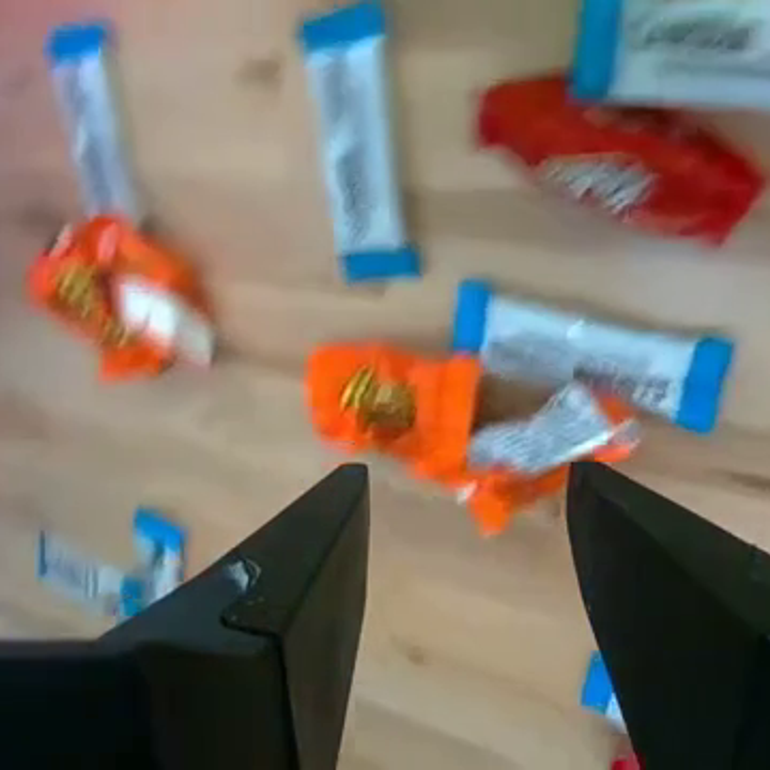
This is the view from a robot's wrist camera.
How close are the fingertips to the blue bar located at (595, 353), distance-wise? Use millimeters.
It measures 134 millimeters.
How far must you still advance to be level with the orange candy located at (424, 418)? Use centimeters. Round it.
That'd be 14 centimeters.
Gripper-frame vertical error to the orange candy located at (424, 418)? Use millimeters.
It's 49 millimeters down in the gripper's frame.
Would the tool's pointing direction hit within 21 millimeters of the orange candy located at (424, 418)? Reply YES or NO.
NO
